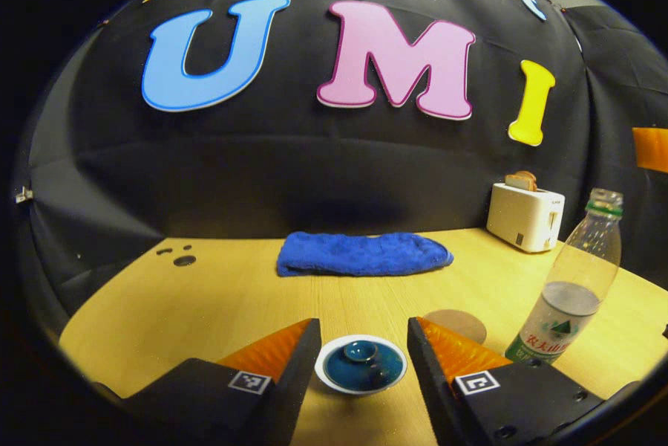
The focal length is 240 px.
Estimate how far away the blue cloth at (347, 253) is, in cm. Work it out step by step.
Actual span ~ 33.8 cm
Edge pixels: (279, 254), (450, 253)
Apparent span = sqrt((450 - 279)**2 + (254 - 253)**2) = 171 px
Distance = focal length * actual span / apparent span = 240 * 33.8 / 171 = 47.4 cm
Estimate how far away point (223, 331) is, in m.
0.239
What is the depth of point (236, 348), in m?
0.215
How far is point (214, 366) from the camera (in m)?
0.063
